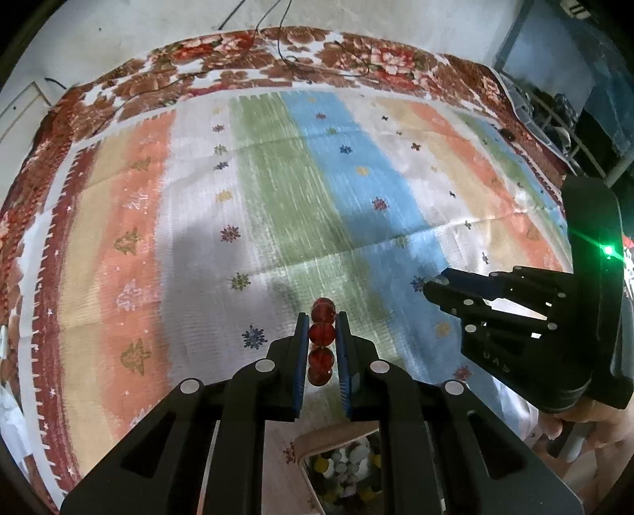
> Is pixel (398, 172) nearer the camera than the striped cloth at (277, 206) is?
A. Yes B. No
B
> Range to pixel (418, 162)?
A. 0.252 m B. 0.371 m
B
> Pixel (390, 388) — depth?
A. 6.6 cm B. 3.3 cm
A
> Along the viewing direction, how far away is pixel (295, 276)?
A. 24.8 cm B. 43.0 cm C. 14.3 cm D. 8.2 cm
A
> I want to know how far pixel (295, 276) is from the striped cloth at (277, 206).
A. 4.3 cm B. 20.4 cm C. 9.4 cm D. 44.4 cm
C
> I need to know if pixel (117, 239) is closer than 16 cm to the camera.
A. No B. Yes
A
